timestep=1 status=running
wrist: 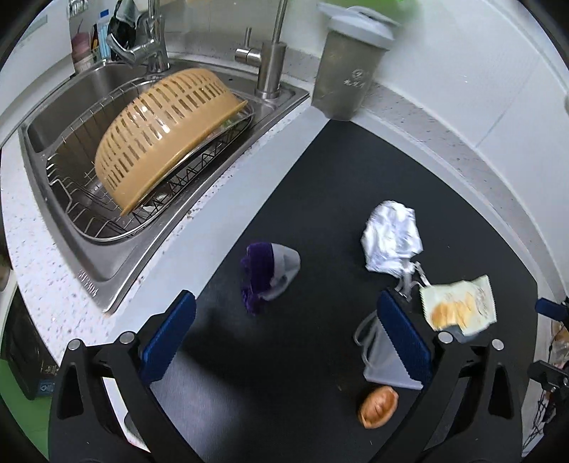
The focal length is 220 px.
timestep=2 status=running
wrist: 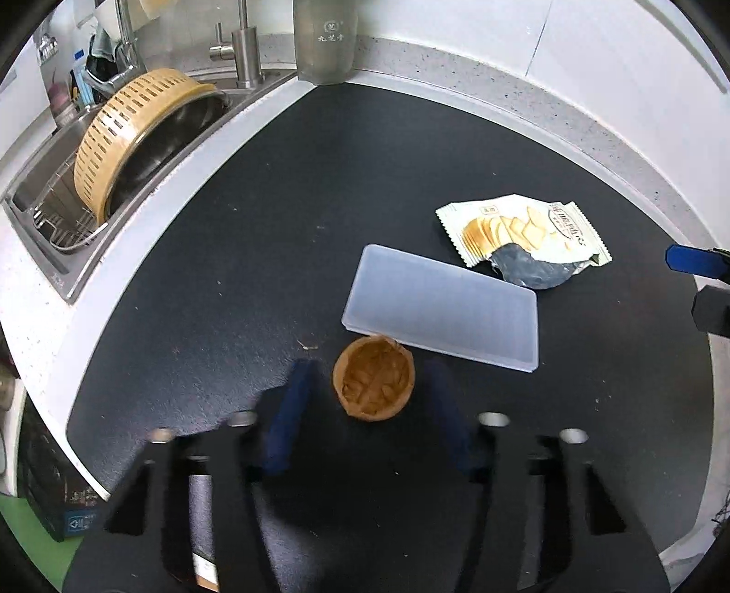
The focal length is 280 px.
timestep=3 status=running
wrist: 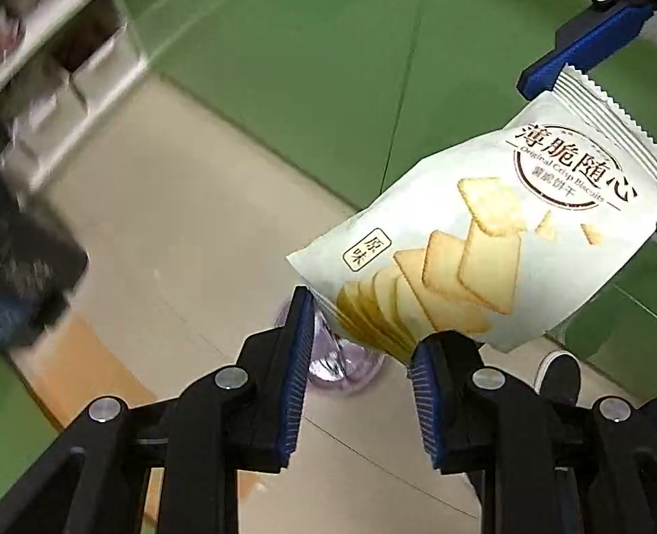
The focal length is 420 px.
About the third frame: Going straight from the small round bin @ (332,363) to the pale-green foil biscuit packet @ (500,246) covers 83 cm.
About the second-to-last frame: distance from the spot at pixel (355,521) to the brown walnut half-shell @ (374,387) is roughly 6 cm
